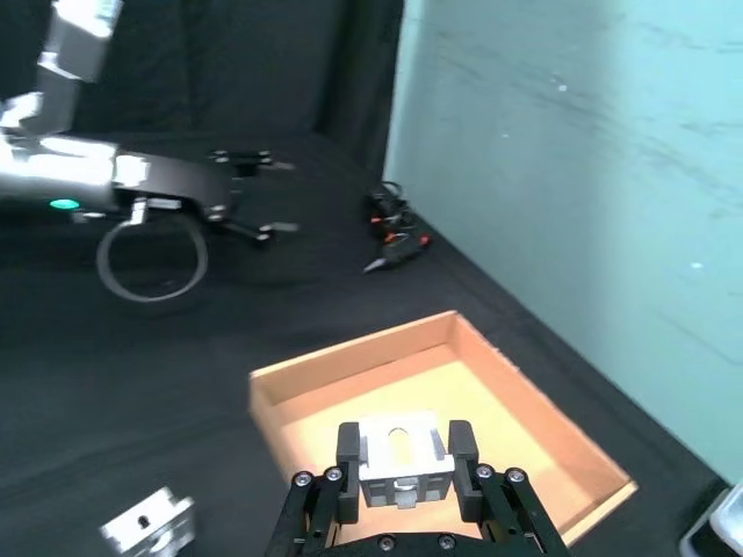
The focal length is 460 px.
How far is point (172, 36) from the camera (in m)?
0.763
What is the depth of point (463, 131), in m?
0.960
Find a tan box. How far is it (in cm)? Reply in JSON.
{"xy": [434, 364], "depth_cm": 43.0}
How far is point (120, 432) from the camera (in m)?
0.320
